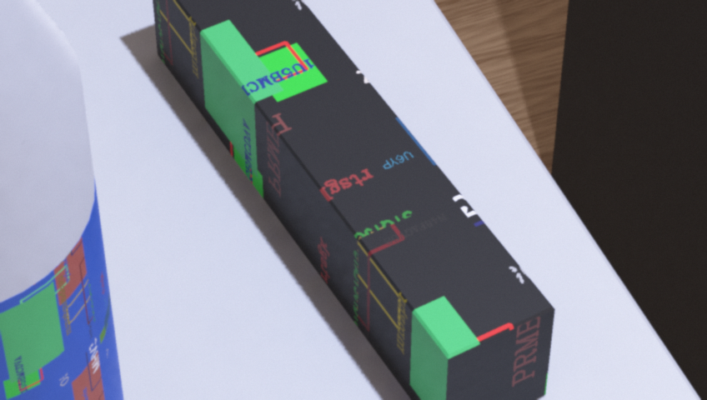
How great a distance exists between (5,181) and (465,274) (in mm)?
203

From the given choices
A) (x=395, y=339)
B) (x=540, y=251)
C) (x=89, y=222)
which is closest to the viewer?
(x=89, y=222)

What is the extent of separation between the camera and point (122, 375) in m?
0.68

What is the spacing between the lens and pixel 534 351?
25.83 inches

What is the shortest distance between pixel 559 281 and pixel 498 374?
64 mm

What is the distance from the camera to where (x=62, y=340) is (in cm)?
53.6

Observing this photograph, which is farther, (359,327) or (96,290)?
(359,327)

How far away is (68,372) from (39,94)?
0.09 m

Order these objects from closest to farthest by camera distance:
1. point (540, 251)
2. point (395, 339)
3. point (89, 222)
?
1. point (89, 222)
2. point (395, 339)
3. point (540, 251)

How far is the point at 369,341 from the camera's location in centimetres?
69.0

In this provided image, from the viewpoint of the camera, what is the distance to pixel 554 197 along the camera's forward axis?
0.73 m

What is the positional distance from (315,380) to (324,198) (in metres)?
0.06

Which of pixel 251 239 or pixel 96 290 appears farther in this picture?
pixel 251 239

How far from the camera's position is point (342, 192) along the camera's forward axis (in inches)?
26.61

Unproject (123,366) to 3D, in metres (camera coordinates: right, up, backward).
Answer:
(-0.072, -0.052, -0.686)

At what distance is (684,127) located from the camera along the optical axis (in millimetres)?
1497

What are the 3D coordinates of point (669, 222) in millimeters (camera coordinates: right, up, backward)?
(226, -16, -1570)

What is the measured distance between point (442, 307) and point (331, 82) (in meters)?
0.10

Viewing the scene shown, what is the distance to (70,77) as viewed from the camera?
502 millimetres

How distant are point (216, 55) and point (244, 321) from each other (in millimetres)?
89

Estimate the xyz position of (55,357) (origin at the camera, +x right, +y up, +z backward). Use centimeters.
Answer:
(-7.3, -3.9, -53.8)

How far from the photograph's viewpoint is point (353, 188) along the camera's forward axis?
2.220 ft

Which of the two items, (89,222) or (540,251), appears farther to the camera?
(540,251)
